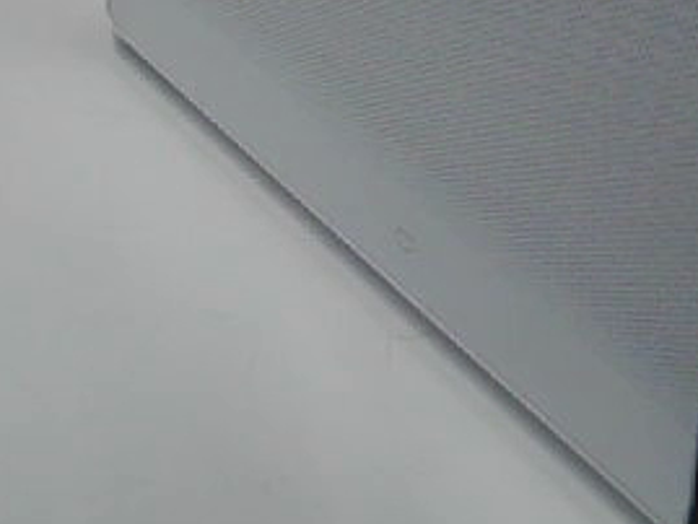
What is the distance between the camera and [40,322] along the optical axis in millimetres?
442

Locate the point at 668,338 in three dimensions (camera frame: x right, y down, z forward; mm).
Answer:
(86, 20, 364)

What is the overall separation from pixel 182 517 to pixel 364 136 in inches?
5.39

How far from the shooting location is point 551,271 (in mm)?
389

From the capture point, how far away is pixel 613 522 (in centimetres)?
42.0

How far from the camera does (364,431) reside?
1.409 ft

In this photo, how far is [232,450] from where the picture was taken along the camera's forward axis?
1.375ft

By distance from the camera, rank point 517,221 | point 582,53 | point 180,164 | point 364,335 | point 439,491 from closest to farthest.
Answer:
1. point 582,53
2. point 517,221
3. point 439,491
4. point 364,335
5. point 180,164

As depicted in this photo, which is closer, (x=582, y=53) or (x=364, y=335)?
(x=582, y=53)

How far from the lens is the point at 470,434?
434mm

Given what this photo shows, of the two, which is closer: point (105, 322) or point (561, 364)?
point (561, 364)

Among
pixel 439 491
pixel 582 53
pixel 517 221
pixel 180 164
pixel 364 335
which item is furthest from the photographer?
pixel 180 164

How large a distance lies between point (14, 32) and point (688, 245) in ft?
1.043

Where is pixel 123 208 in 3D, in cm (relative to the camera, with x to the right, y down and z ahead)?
(-8.6, -2.0, 48.0)

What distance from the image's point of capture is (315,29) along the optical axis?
41.9 cm

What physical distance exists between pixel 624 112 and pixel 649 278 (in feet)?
0.163

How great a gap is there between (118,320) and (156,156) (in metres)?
0.082

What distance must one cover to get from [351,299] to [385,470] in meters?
0.070

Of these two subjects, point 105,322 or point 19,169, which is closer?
point 105,322

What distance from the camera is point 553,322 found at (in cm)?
40.1

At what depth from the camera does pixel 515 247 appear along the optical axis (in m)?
0.396

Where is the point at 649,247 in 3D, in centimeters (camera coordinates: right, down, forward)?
(7.8, -0.4, 35.1)
